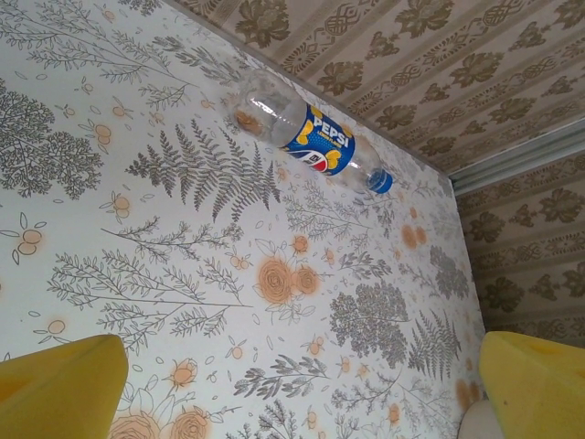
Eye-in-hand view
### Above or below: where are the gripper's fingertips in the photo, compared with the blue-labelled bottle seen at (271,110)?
Below

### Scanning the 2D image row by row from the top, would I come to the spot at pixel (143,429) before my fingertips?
No

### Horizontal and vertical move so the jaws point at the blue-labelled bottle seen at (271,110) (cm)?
2.7 cm left, 1.8 cm up

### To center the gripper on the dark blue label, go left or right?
Right

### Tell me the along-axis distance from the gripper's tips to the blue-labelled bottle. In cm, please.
28.4 cm

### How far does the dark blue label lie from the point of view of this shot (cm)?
37.9 cm

